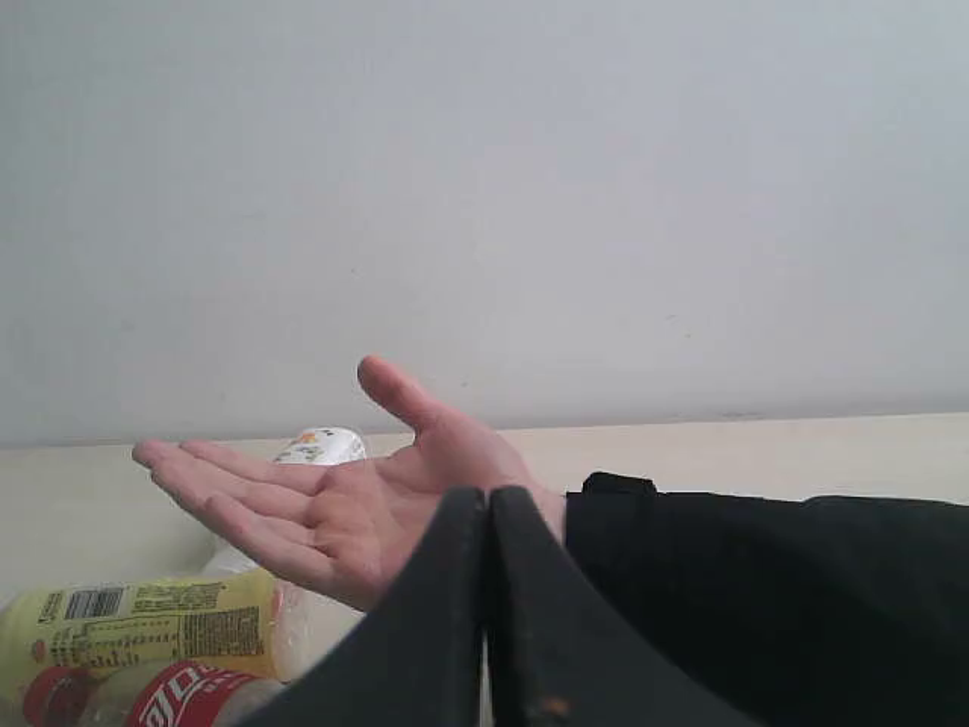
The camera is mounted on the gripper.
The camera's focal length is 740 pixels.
How far sideways, vertically and forward or back is the red cap seen at column 55, row 697 from the tool tip?
A) right by 22 centimeters, then up by 24 centimeters, then forward by 20 centimeters
B) left by 22 centimeters, then down by 24 centimeters, then forward by 20 centimeters
C) right by 22 centimeters, then down by 24 centimeters, then forward by 20 centimeters
D) left by 22 centimeters, then up by 24 centimeters, then forward by 20 centimeters
B)
From this vantage point, how far off is the palm seen at column 338, row 529?
A) 52 centimeters
B) 28 centimeters
C) 96 centimeters
B)
left or right to line up w/ the palm seen at column 338, row 529?
A) right
B) left
B)
